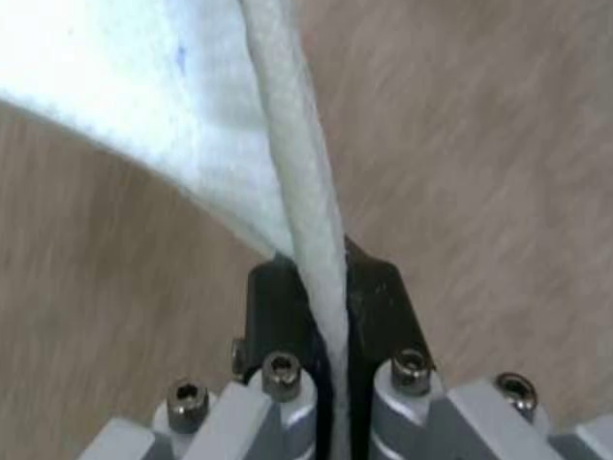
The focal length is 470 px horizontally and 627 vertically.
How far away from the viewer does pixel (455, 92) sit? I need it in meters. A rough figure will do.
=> 0.34 meters
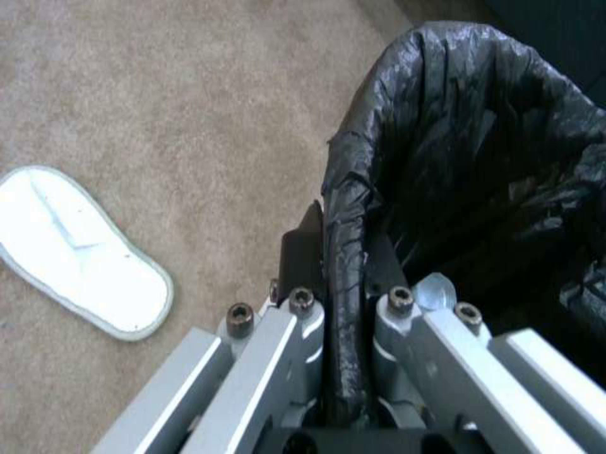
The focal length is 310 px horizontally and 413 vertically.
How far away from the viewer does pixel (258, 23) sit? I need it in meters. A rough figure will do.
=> 0.70 meters
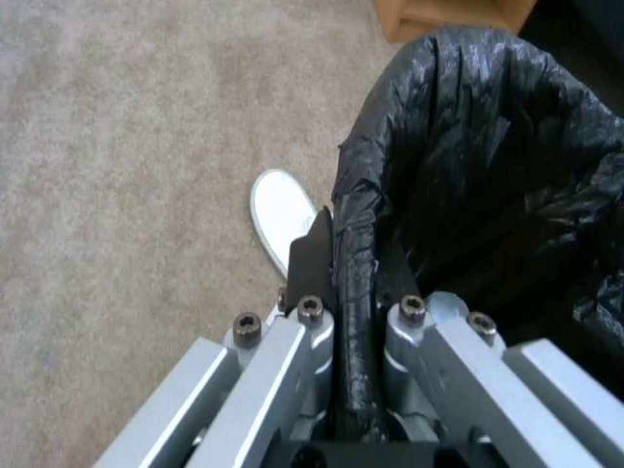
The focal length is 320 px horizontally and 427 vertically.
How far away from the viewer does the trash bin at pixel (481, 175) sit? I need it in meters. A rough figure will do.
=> 0.16 meters
